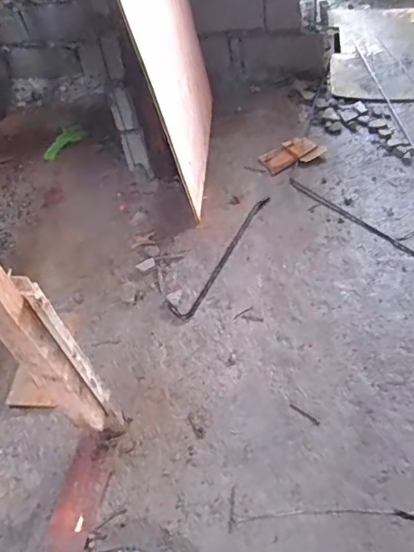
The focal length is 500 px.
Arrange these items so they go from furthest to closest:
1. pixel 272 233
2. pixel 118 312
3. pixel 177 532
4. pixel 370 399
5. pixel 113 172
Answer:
pixel 113 172 → pixel 272 233 → pixel 118 312 → pixel 370 399 → pixel 177 532

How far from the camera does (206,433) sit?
1.50m

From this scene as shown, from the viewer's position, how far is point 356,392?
5.099ft

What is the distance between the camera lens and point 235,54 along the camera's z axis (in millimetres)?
2587

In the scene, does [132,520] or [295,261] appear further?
[295,261]

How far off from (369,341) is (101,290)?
97.5 centimetres

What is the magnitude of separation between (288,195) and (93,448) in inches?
48.46

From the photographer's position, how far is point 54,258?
6.659 feet

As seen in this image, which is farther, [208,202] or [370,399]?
[208,202]

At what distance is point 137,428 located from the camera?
5.062ft

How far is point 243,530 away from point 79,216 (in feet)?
4.67

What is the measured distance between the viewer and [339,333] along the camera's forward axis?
1.70m

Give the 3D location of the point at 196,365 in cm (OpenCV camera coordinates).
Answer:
(-3.3, 29.3, 165.2)

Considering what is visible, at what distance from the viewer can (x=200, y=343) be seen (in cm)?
169.4

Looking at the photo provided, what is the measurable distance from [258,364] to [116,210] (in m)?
0.97

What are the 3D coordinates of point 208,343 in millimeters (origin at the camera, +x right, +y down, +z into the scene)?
(8, 229, 1689)

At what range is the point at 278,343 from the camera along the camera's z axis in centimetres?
166.6

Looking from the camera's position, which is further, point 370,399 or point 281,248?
point 281,248

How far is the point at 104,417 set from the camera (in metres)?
1.39

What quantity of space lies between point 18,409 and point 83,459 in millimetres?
300

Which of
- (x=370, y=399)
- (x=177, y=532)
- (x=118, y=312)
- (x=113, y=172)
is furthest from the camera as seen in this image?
(x=113, y=172)

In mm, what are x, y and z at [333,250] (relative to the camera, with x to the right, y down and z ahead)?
(485, -99, 1893)

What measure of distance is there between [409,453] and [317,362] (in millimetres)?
375
